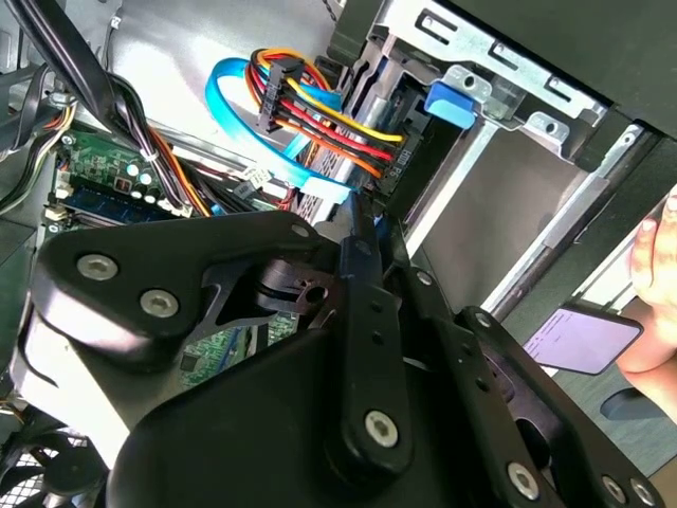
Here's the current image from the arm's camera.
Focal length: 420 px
What is the distance between the camera and the phone at (582, 339), in mm?
431 mm
Need to know how much deeper the surface at (109, 31) is than the surface at (663, 129). Give it in mm.
120 mm
Give me the depth of the surface at (168, 135). Give it in mm.
293 mm
Where along the depth axis is the surface at (571, 284), counting from the camera, in mm?
166 mm
Now find how far the phone at (582, 339) is from the surface at (469, 256). Give it in mm.
278 mm
Is it the surface at (101, 152) or the surface at (418, 128) that's closer to the camera?
the surface at (418, 128)
